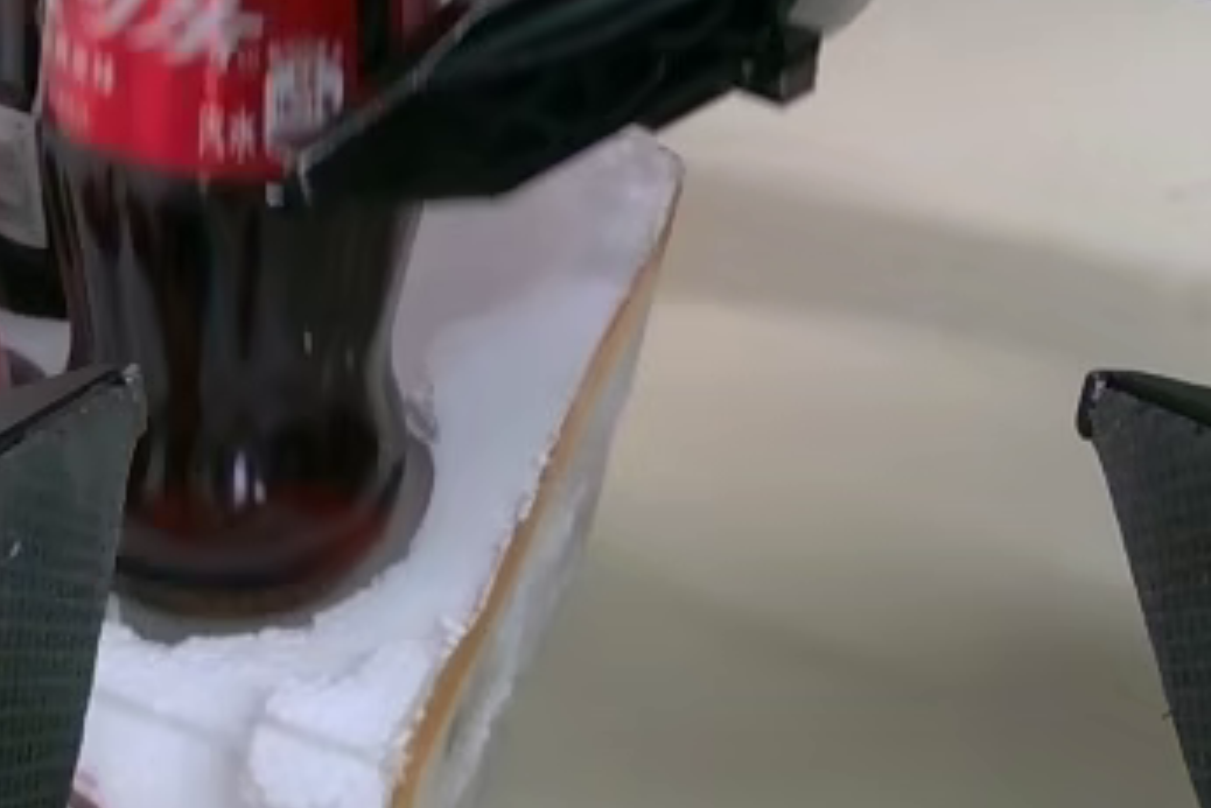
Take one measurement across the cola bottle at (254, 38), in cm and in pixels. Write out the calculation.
Physical size ≈ 4.6 cm
Endpoints: (50, 26), (414, 48)
Size in the image = √((414 - 50)² + (48 - 26)²) = 365 px
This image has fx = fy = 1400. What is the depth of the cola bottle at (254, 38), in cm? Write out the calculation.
Depth = focal length × physical size / size in the image = 1400 × 4.6 / 365 = 17.6 cm
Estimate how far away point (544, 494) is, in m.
0.23
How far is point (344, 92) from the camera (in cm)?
17.7
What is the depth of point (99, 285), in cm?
18.9
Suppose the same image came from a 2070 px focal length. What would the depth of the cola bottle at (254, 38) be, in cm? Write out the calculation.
Depth = focal length × physical size / size in the image = 2070 × 4.6 / 365 = 26.1 cm
